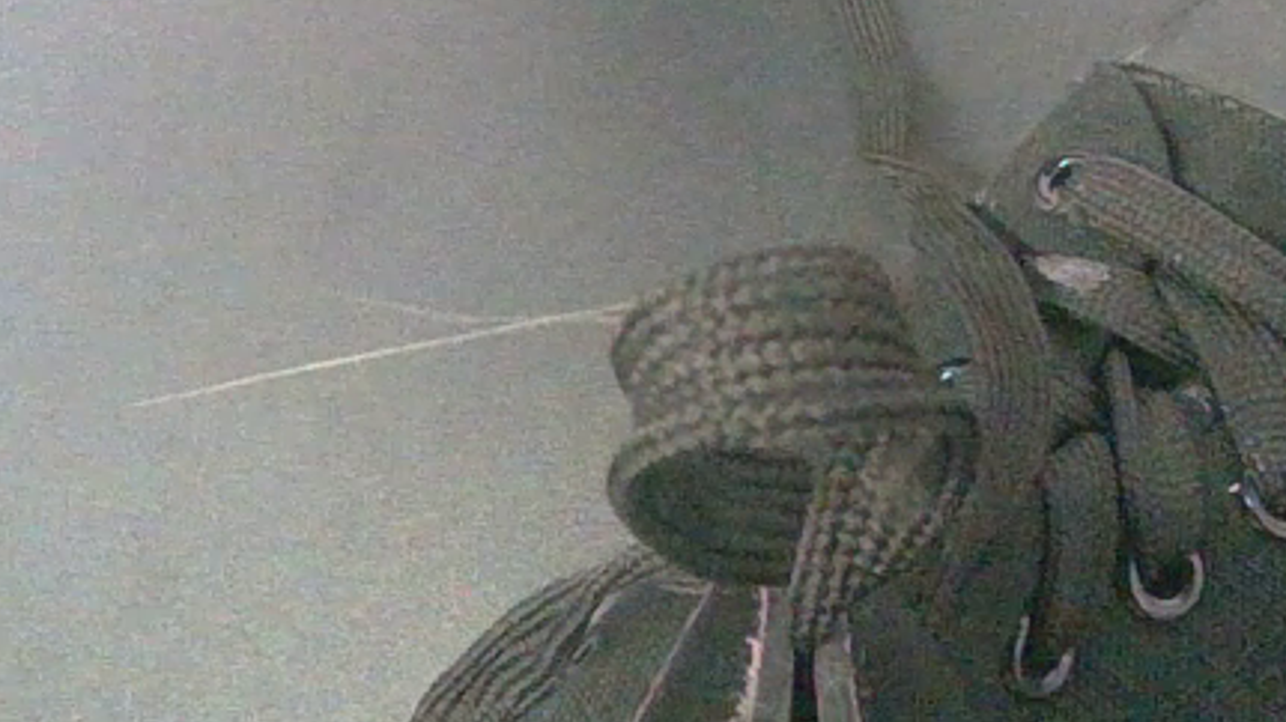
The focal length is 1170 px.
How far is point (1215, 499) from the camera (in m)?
0.12
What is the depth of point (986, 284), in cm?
14.0
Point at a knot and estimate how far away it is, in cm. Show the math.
Position in the image: (798, 454)
Edges: (661, 293), (903, 565)
Size in pixels = √((903 − 661)² + (565 − 293)²) = 364 px
True size ≈ 2.8 cm
Distance from the camera = focal length × true size / size in pixels = 1170 × 2.8 / 364 = 9.0 cm
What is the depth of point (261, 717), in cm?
19.2
